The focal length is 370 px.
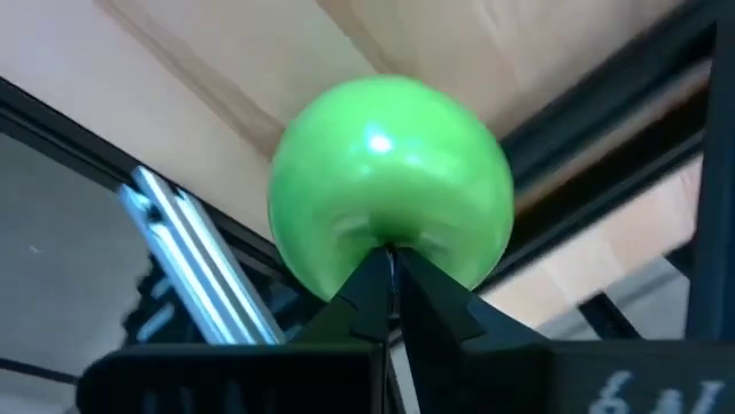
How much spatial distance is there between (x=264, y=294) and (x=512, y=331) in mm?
181

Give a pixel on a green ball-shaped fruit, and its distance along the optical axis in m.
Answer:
(391, 190), 0.102 m

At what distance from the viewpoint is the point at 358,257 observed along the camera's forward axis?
113 millimetres

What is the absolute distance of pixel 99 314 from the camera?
0.694ft

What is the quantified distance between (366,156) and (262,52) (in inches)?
2.84

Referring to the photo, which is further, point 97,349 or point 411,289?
point 97,349

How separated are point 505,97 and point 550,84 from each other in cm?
2.2

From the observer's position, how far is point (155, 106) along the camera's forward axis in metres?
0.146

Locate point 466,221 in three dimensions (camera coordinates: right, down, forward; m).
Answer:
(0.029, 0.004, 0.108)

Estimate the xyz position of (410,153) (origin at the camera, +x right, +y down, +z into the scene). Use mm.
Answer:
(12, -15, 101)

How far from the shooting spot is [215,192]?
0.176m

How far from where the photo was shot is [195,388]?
1.41 inches

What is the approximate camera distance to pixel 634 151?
0.641 ft

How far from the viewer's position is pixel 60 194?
16.1cm

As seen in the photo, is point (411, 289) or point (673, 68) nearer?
point (411, 289)

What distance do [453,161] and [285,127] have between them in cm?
8.6

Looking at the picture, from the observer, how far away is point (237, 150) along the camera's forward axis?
0.540 ft

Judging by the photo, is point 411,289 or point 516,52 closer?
point 411,289
